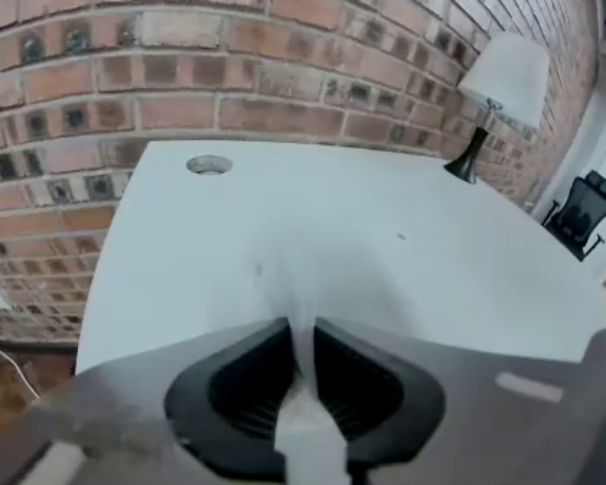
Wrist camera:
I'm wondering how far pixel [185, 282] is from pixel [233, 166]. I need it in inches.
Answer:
6.9
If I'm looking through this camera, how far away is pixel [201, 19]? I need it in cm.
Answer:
18.0
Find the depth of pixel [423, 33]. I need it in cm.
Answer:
28.9
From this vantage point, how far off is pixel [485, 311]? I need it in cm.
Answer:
17.4
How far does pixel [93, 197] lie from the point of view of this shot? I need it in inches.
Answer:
11.2
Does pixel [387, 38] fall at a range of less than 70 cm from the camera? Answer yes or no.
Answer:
yes
